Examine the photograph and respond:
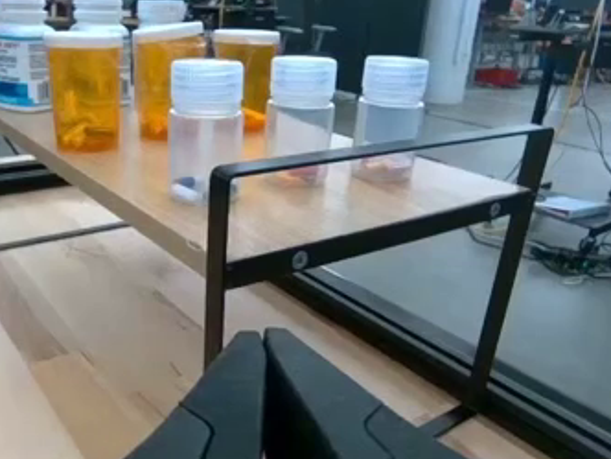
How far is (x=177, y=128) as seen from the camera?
26.8cm

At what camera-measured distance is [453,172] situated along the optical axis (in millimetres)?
364

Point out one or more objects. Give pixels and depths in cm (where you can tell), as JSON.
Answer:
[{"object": "orange bottles", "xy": [85, 85], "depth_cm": 34.0}, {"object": "clear bottles", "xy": [207, 128]}]

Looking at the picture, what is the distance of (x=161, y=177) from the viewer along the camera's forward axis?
302mm

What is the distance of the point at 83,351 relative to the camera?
1.302ft

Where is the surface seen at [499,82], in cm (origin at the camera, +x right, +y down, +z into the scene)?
(120.9, -93.5, 411.9)

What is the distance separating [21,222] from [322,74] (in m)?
0.433

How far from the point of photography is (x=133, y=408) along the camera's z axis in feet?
1.143

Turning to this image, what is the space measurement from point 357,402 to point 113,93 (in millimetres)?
320

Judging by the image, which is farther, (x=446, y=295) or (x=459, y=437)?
(x=446, y=295)

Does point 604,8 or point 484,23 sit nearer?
point 604,8

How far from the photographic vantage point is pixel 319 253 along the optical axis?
0.245 metres

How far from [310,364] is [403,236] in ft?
0.655

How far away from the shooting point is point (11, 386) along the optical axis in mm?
353

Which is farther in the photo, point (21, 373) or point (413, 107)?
point (21, 373)

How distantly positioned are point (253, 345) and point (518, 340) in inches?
70.44

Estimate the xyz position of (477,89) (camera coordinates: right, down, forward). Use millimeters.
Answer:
(1095, -909, 4193)

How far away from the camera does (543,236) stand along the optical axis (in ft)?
8.291
